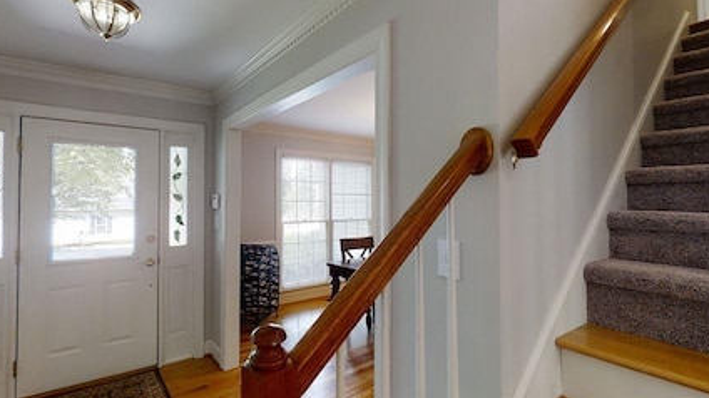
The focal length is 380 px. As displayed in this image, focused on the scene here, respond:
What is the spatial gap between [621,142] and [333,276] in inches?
116

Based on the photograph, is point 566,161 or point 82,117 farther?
point 82,117

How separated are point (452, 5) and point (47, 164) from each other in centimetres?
285

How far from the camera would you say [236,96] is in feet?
9.47

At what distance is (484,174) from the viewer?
1.10 meters

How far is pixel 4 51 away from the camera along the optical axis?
2.25 metres

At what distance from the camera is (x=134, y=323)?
114 inches

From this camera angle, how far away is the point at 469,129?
1.14 m

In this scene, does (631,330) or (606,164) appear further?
(606,164)

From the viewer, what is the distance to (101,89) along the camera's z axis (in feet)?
9.02

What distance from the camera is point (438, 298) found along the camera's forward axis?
1268 mm

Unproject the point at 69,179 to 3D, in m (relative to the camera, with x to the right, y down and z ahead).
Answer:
(-2.13, -0.14, 2.62)

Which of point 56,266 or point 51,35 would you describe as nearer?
point 51,35

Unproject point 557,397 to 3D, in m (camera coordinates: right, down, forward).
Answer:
(0.61, 0.61, 1.23)

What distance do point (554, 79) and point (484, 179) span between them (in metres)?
0.44

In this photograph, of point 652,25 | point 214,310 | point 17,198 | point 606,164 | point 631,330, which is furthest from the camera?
point 214,310

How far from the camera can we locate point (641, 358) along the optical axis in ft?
3.60

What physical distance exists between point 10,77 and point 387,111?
2.73m

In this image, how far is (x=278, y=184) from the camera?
197 inches

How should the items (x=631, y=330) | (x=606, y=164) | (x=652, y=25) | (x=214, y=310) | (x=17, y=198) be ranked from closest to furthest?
(x=631, y=330)
(x=606, y=164)
(x=652, y=25)
(x=17, y=198)
(x=214, y=310)

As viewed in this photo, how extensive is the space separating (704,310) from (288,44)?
2.07 m

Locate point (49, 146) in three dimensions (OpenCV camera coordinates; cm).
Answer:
(-221, -38, 253)

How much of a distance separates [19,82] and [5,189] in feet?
2.48
